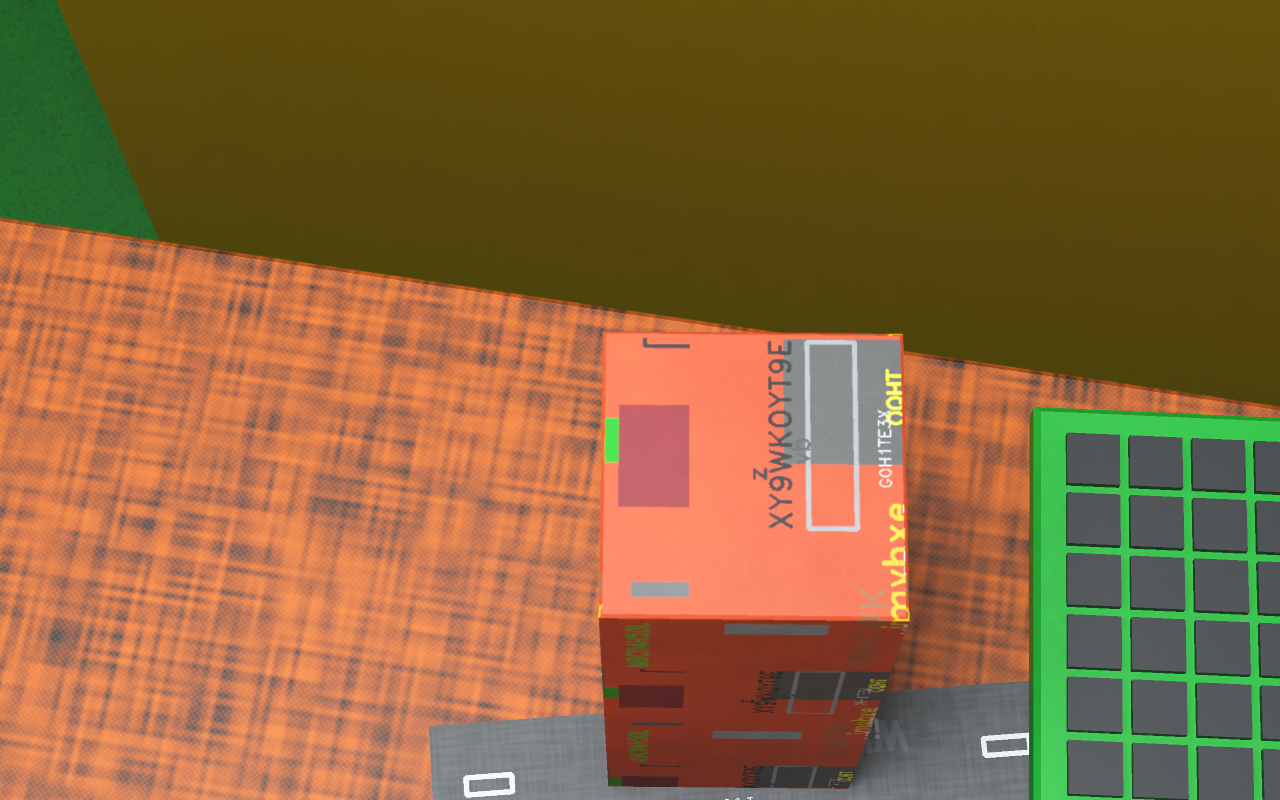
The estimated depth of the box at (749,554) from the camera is 64.4cm.
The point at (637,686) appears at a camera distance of 70.4cm.
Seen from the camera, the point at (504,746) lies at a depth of 83.2cm.
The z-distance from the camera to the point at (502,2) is 113.9cm.
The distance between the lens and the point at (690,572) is 64.3cm.
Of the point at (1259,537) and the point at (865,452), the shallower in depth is the point at (865,452).
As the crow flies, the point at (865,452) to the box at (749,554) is 3.7cm.
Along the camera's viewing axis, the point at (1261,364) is 138.2cm out.
